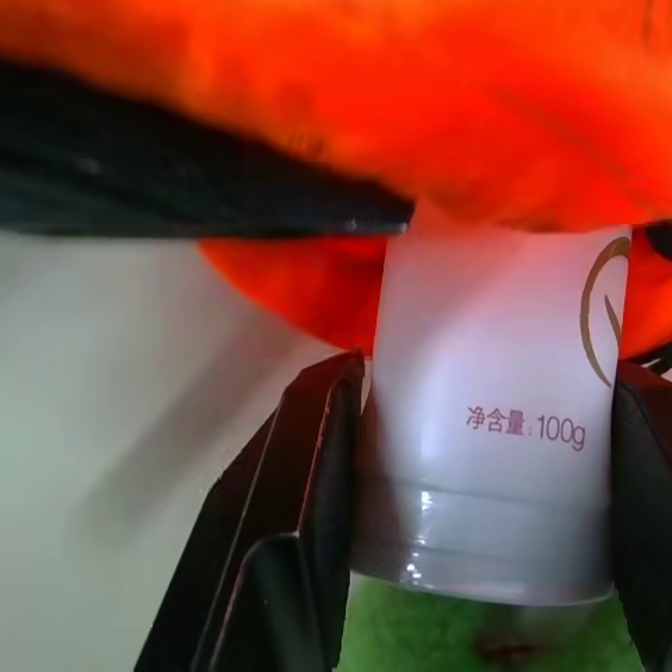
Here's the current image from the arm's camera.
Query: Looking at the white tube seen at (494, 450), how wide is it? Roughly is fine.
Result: around 3 centimetres
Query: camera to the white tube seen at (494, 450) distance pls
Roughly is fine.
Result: around 7 centimetres
